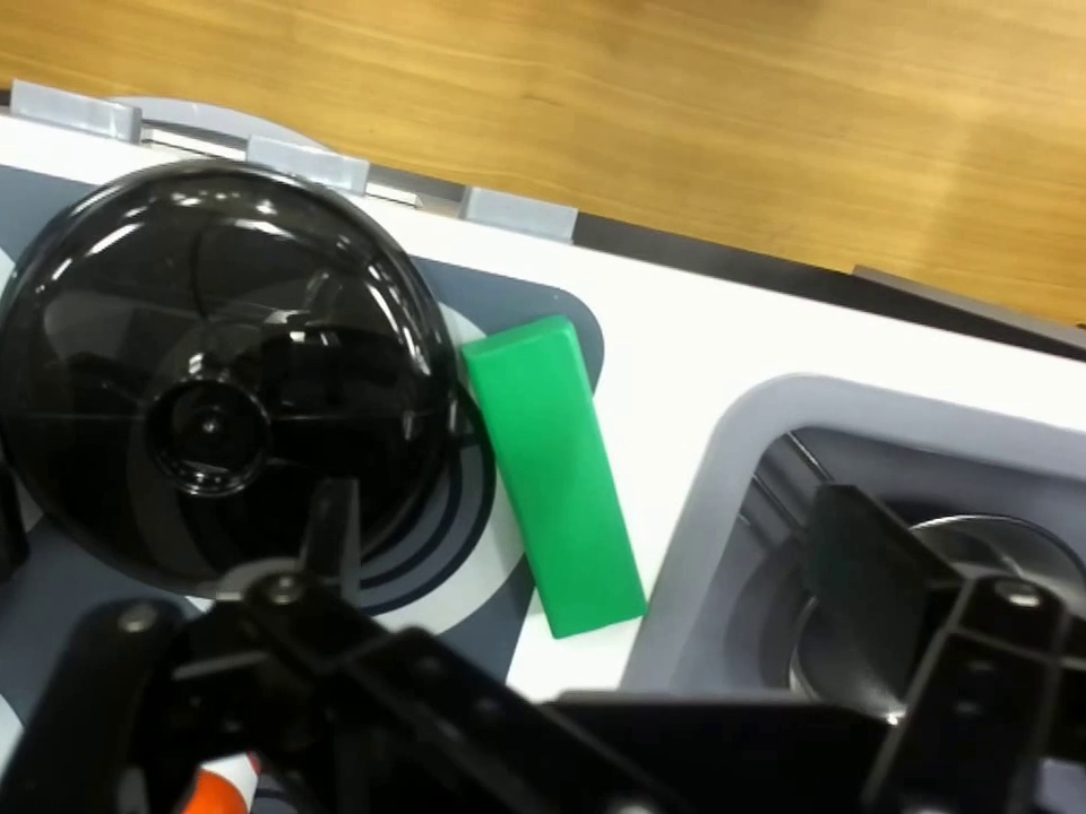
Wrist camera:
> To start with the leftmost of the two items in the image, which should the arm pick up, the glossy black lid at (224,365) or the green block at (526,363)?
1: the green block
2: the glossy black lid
2: the glossy black lid
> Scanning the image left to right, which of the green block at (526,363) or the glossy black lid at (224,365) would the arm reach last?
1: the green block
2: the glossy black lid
1: the green block
